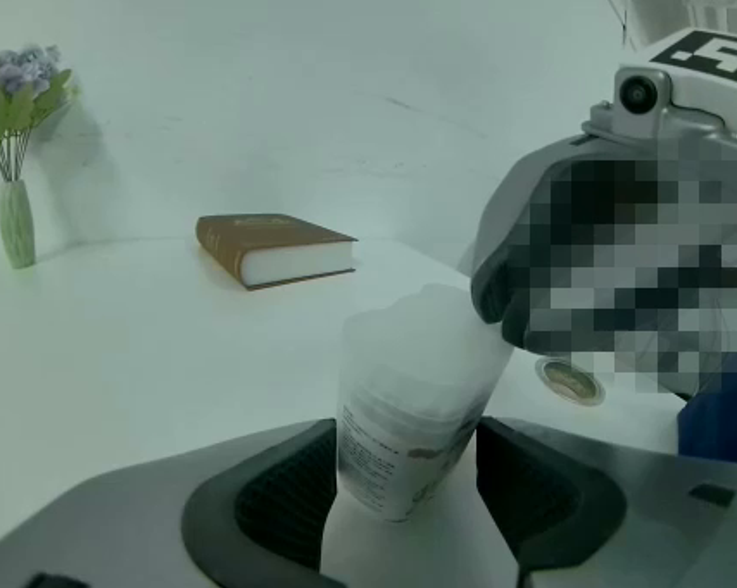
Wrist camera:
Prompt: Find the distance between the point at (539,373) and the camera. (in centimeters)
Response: The camera is 19.9 cm from the point at (539,373).

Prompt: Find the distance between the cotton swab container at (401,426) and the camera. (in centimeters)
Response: The camera is 6.2 cm from the cotton swab container at (401,426).

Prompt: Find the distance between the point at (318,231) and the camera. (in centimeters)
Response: The camera is 39.2 cm from the point at (318,231).

